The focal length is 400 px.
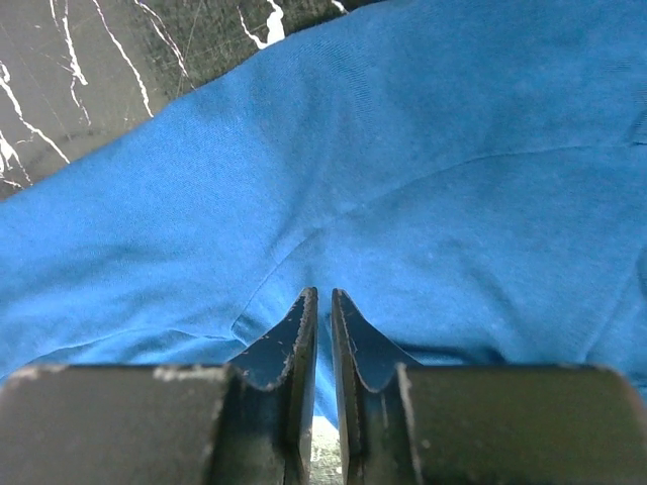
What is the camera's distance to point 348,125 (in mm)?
154

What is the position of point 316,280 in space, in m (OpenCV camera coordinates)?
(-0.005, 0.017, 0.201)

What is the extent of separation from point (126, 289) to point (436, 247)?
0.187 meters

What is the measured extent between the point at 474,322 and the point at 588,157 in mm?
85

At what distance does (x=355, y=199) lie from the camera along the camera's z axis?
0.559 feet

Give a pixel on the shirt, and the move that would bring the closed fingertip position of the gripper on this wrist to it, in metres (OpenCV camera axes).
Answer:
(404, 152), offset (0.031, -0.055, 0.002)

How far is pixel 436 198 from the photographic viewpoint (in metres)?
0.159

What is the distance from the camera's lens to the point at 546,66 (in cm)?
11.6

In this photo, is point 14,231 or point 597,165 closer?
point 597,165

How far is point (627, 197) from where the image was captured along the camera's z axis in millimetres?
135

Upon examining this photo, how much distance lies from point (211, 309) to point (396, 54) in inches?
6.43

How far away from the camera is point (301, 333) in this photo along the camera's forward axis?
0.342 feet

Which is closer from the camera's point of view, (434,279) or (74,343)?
(434,279)

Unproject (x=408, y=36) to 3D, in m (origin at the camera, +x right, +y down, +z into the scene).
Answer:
(0.025, -0.066, 0.123)

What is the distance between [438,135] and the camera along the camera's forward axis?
143mm

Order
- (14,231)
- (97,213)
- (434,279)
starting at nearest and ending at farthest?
(434,279)
(97,213)
(14,231)

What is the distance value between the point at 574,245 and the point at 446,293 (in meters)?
0.055

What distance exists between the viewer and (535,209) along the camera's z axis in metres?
0.149
